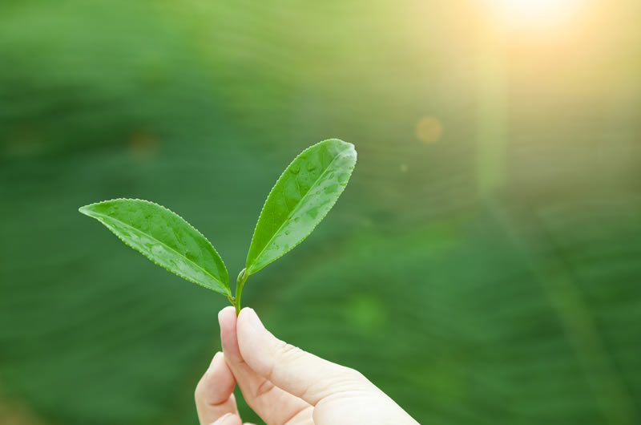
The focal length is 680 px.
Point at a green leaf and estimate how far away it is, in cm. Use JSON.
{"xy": [163, 239], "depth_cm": 27.2}
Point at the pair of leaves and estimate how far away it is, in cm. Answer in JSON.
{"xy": [269, 230], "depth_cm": 27.7}
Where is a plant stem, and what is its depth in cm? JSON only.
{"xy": [239, 289], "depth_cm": 28.3}
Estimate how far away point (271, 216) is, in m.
0.28
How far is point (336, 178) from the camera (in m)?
0.27
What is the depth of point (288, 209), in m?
0.28
